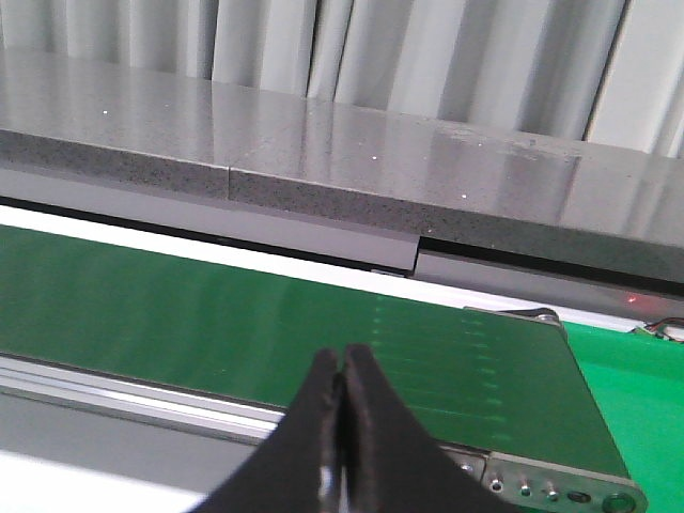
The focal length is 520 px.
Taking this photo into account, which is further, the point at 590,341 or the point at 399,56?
the point at 399,56

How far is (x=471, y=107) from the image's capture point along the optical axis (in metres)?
1.14

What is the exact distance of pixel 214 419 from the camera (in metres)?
0.29

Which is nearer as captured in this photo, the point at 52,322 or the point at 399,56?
the point at 52,322

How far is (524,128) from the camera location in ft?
3.64

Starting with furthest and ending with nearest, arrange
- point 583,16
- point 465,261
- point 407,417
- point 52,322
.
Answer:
point 583,16
point 465,261
point 52,322
point 407,417

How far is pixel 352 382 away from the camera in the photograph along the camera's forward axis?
9.5 cm

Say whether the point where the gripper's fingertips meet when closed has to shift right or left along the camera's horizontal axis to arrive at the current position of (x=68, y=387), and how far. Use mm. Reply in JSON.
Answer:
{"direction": "left", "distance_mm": 152}

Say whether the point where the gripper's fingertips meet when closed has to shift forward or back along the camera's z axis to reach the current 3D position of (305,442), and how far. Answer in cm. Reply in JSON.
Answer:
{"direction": "back", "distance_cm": 4.1}

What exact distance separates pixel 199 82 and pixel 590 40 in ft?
2.56

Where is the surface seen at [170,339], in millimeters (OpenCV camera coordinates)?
(-104, 59, 327)

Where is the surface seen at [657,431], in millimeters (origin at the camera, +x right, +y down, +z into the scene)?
(253, 148, 421)

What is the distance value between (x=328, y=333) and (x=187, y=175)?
317 mm

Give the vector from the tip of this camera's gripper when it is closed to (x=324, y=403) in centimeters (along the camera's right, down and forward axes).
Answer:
(-0.5, -0.6, -2.9)

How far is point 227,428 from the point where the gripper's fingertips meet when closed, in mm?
197

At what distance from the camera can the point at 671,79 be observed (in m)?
1.03

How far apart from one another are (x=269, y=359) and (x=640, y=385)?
0.35 meters

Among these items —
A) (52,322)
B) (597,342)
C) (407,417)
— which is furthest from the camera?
(597,342)

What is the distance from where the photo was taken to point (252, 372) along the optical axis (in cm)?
30.9

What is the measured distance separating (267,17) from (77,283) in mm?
881

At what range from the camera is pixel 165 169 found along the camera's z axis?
59.1 centimetres

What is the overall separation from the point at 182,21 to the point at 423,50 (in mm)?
518

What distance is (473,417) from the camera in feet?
0.98

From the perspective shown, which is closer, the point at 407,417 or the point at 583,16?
the point at 407,417

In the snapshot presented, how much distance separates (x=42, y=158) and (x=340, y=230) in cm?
35.0

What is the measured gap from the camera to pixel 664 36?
100.1cm

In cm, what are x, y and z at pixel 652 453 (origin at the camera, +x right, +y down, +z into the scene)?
(23.4, 15.6, 39.6)
